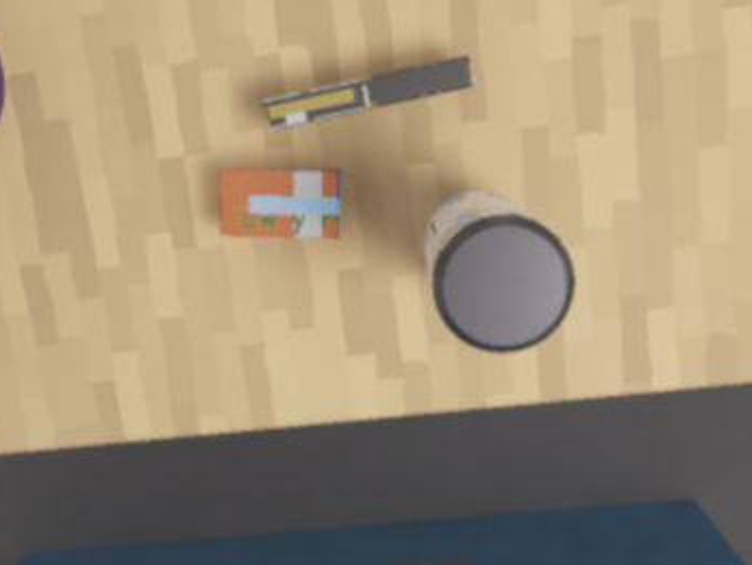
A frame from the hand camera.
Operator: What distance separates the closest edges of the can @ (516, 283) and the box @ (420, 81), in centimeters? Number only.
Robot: 4.9
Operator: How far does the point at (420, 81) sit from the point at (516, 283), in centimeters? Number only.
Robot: 13.2
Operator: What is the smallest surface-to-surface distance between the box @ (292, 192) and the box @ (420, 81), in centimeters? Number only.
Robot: 1.9
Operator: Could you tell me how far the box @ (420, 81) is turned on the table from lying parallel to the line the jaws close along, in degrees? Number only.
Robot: 10
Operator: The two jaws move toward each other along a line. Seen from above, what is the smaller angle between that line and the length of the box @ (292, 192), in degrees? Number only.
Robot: 2
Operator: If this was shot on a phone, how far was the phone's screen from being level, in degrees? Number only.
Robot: 10
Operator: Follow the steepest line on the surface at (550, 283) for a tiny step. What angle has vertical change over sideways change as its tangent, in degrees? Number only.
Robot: 0
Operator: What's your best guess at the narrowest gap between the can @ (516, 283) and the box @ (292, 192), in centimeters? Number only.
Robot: 4.2
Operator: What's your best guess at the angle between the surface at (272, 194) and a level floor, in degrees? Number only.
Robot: 0
